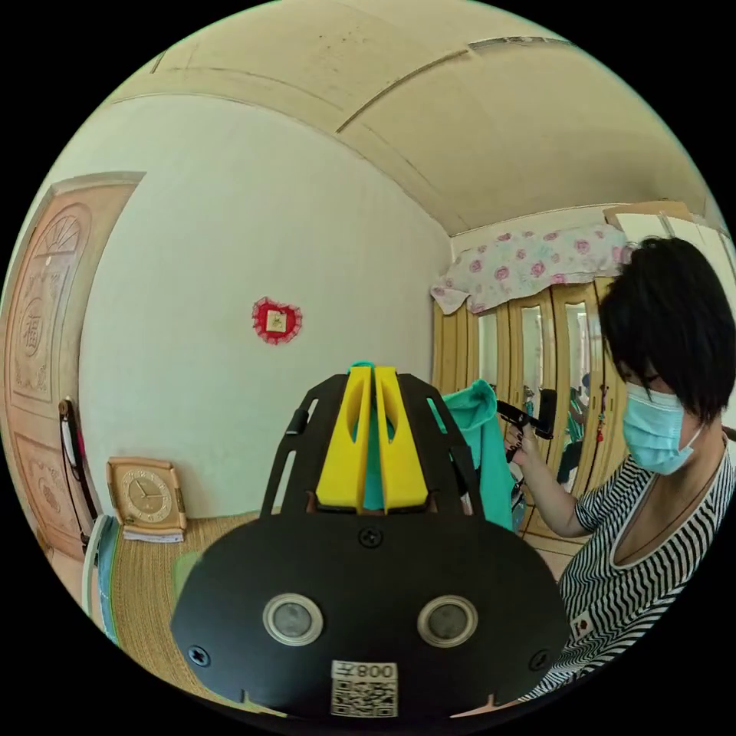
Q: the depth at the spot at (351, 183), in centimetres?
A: 145.4 centimetres or so.
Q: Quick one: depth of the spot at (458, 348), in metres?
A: Around 2.052 metres.
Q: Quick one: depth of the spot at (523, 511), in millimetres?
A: Roughly 1394 millimetres.
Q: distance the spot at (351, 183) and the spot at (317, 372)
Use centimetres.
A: 168.2 centimetres or so.
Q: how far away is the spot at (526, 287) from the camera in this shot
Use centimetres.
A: The spot at (526, 287) sits about 150.8 centimetres away.
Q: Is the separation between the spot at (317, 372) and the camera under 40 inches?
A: no
